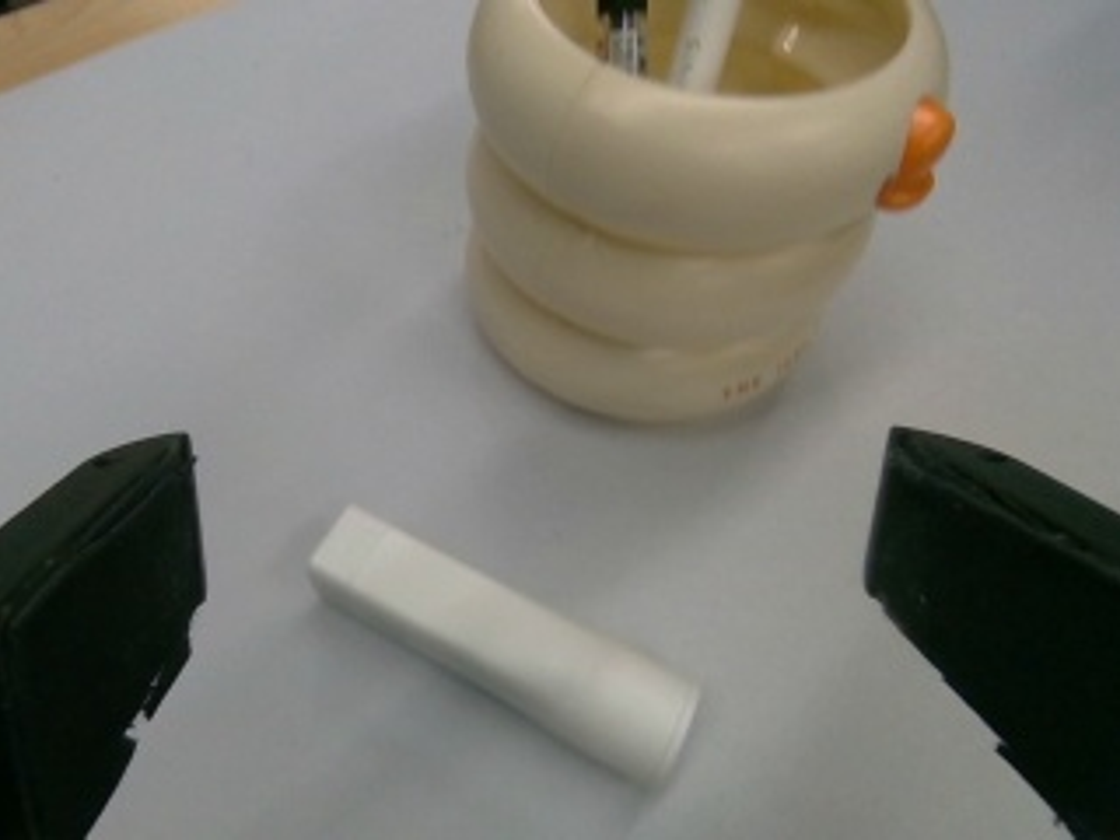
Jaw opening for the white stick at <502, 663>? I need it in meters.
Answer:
About 0.022 m across.
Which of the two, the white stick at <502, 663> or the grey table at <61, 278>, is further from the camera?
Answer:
The grey table.
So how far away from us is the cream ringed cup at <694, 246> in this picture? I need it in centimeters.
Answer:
The depth is 15.5 cm.
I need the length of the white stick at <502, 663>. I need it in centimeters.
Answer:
It comes to about 8.8 cm.
